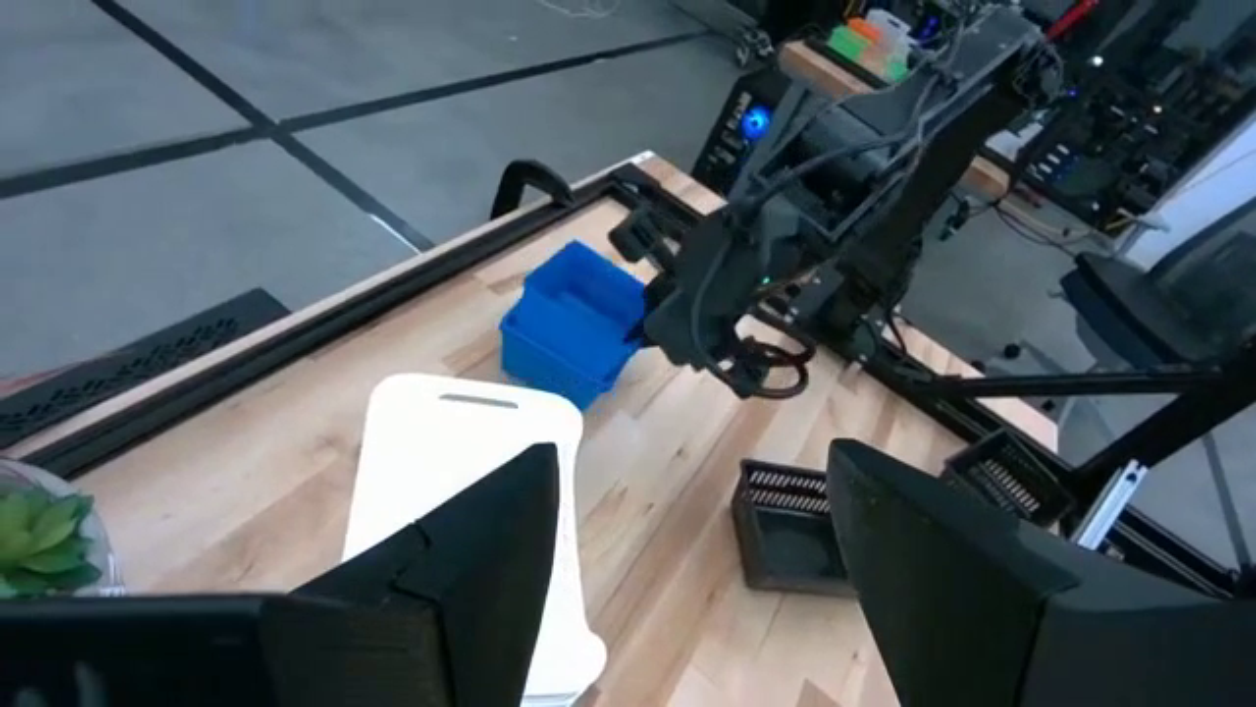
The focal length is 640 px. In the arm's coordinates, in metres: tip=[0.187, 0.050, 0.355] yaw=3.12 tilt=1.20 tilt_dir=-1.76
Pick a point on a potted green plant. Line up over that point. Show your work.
Potted green plant: at (53, 543)
Going straight down, the gripper lands: below the picture
Error right in the picture ≈ -0.182 m
Error up in the picture ≈ 0.075 m
Picture right, in the arm's axes = (cos(yaw), sin(yaw)) = (cos(3.12), sin(3.12)) = (-1.000, 0.022)
Picture up, in the arm's axes = (-sin(yaw), cos(yaw)) = (-0.022, -1.000)
Move = error right × picture right + error up × picture up = -0.182 × (-1.000, 0.022) + 0.075 × (-0.022, -1.000) = (0.180, -0.079) m
New position = tip + move = (0.187, 0.050) + (0.180, -0.079) = (0.367, -0.029) m
Distance to move = √(0.180² + (-0.079)²) = 0.197 m
Already lined up (within 0.02 m)? 0.197 ≥ 0.02, so no
